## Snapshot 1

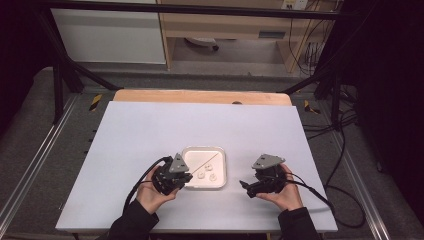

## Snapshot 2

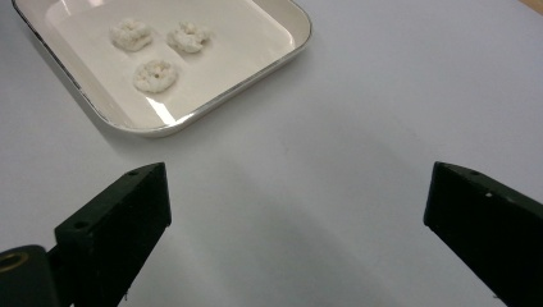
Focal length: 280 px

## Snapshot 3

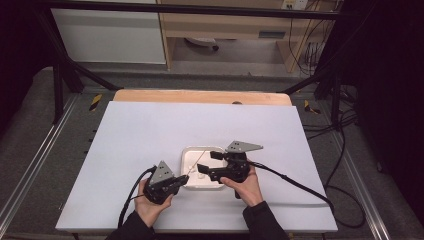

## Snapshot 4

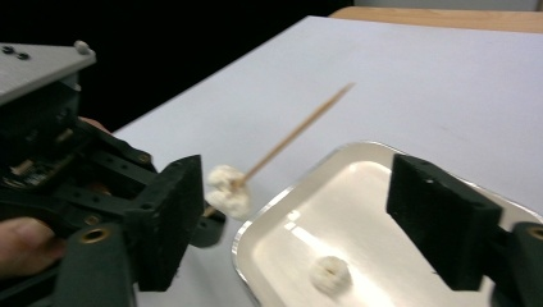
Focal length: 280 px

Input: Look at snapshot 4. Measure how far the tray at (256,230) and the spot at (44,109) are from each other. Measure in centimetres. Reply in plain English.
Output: Straight-line distance, the tray at (256,230) to the spot at (44,109): 16.2 cm.
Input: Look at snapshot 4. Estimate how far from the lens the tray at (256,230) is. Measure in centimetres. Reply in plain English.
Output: From the lens, the tray at (256,230) is about 23.0 cm away.
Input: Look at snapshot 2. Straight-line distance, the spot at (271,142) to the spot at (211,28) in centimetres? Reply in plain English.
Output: The direct distance between the spot at (271,142) and the spot at (211,28) works out to 10.0 cm.
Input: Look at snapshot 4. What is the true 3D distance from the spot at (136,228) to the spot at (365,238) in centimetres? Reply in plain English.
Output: Measured point to point, the spot at (136,228) and the spot at (365,238) are 17.0 cm apart.
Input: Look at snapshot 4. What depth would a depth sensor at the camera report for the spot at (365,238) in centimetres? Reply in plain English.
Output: The range from the camera to the spot at (365,238) is 19.6 cm.
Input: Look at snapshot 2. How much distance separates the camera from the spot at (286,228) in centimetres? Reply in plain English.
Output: The estimated depth of the spot at (286,228) from the camera is 14.6 cm.
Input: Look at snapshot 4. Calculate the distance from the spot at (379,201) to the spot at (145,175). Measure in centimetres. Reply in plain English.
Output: The estimated distance from the spot at (145,175) to the spot at (379,201) is 16.8 cm.
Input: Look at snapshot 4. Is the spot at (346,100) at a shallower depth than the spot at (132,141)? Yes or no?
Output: yes
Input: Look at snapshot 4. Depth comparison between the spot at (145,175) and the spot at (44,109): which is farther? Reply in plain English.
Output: Between the spot at (44,109) and the spot at (145,175), the one that lies farther from the camera is the spot at (145,175).
